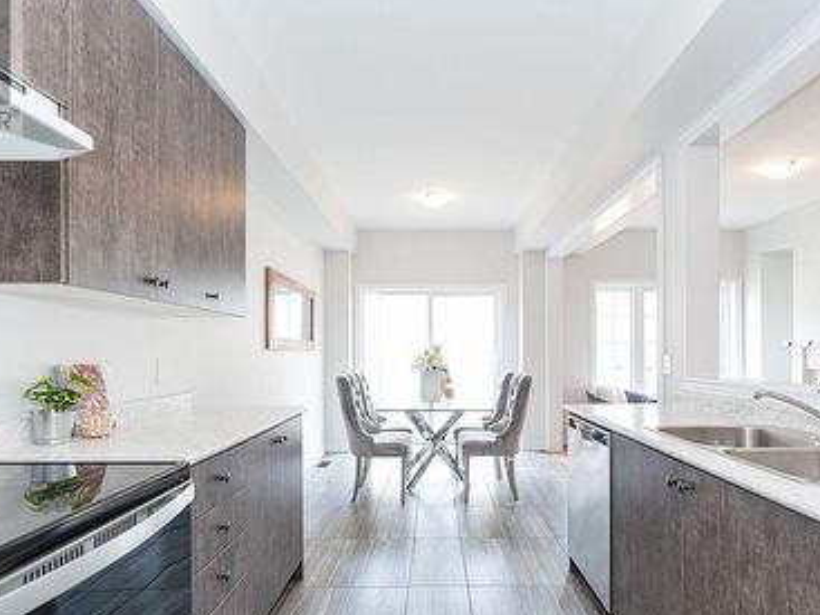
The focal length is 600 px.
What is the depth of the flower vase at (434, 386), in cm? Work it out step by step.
Opposite edges: (432, 369), (432, 404)
Real size: about 31.7 cm
Size in pixels = 404 - 369 = 35 px
Distance from the camera = focal length * real size / size in pixels = 600 * 31.7 / 35 = 543.4 cm
